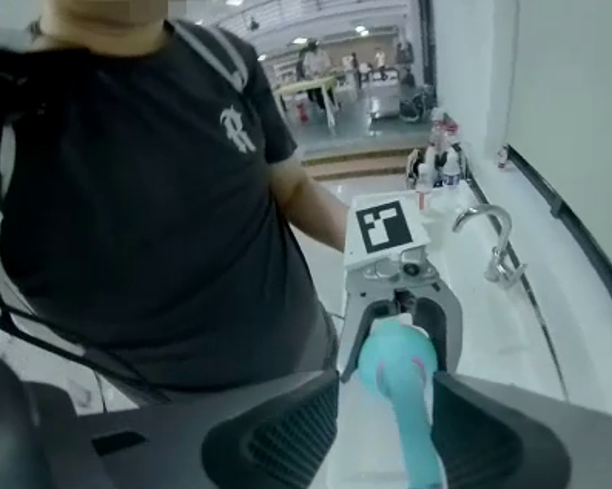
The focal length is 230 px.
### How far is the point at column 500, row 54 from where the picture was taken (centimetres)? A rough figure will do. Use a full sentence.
The depth of the point at column 500, row 54 is 117 cm.

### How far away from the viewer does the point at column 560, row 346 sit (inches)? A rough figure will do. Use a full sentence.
In camera coordinates, the point at column 560, row 346 has a depth of 24 in.

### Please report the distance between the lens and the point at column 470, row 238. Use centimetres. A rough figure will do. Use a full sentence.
In this image, the depth of the point at column 470, row 238 is roughly 68 cm.

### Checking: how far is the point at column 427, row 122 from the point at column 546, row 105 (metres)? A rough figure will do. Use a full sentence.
Taking depth into account, the point at column 427, row 122 and the point at column 546, row 105 are 2.39 m apart.

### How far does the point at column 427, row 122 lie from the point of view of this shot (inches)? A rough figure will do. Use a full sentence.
The depth of the point at column 427, row 122 is 122 in.

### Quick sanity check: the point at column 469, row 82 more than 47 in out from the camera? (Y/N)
Y.

